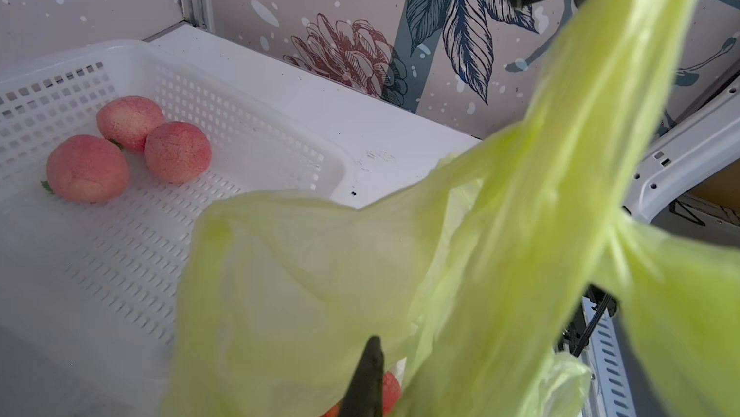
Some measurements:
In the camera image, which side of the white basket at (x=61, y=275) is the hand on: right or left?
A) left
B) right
B
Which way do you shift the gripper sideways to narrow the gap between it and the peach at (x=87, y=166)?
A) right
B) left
B
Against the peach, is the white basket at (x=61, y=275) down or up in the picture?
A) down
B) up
A
